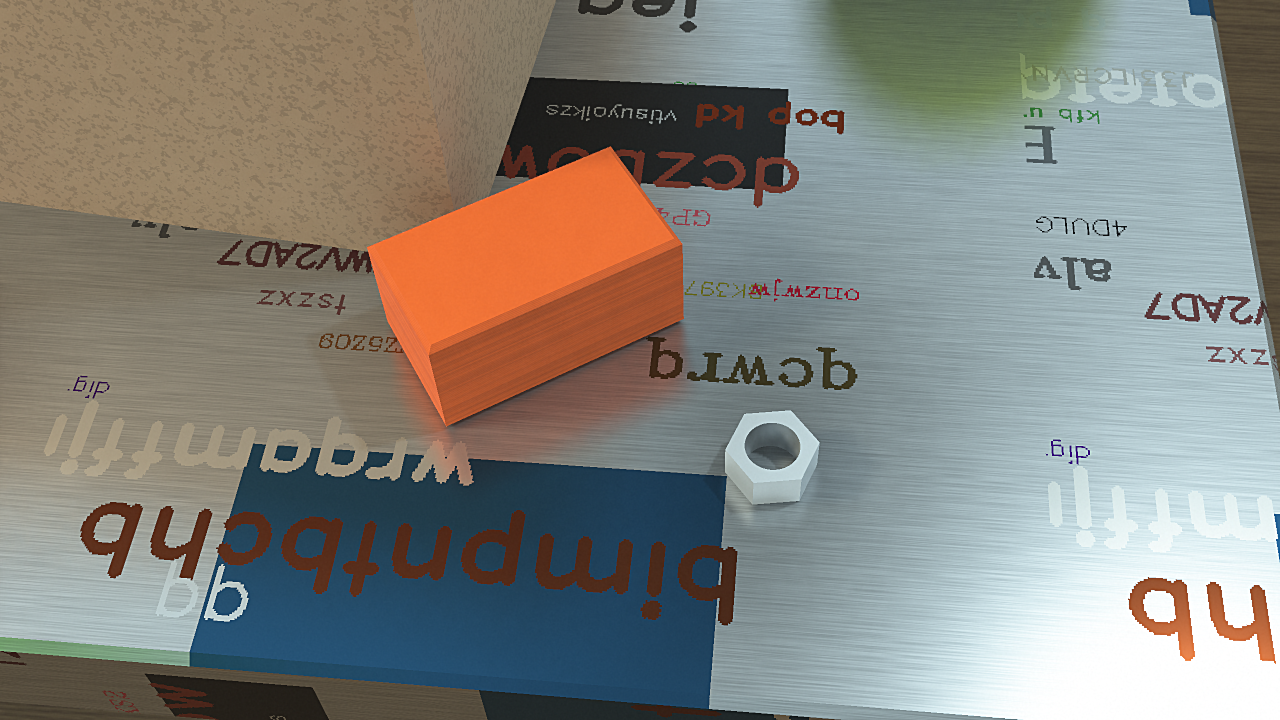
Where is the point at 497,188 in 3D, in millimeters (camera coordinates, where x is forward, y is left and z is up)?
(349, 33, 40)

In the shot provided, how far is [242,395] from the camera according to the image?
0.317 metres

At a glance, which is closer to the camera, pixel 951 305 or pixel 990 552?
pixel 990 552

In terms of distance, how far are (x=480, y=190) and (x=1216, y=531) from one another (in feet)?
0.558

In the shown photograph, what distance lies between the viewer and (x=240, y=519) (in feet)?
0.983

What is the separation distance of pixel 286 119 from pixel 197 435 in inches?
2.65

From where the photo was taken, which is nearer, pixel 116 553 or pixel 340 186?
pixel 116 553

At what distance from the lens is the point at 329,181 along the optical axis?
322mm

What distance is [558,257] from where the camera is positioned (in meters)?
0.301

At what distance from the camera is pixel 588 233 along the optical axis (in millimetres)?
304

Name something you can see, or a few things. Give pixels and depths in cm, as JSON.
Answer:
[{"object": "block", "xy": [529, 283], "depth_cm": 29.7}]

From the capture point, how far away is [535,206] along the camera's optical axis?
1.014 feet

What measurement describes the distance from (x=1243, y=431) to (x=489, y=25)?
178 mm

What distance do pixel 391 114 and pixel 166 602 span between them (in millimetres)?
104

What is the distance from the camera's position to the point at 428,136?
304 millimetres

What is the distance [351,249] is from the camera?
0.340m

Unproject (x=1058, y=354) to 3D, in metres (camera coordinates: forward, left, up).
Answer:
(0.316, -0.088, 0.001)
